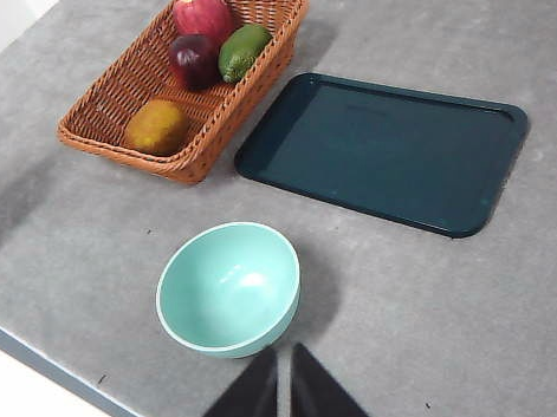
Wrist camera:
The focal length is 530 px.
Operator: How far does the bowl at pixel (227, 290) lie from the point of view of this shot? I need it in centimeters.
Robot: The bowl at pixel (227, 290) sits about 48.2 cm away.
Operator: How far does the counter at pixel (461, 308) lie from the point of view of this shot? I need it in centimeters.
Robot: The counter at pixel (461, 308) sits about 42.5 cm away.
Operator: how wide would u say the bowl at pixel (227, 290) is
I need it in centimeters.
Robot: 12.0 cm wide.
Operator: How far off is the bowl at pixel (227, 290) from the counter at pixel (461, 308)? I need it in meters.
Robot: About 0.201 m apart.
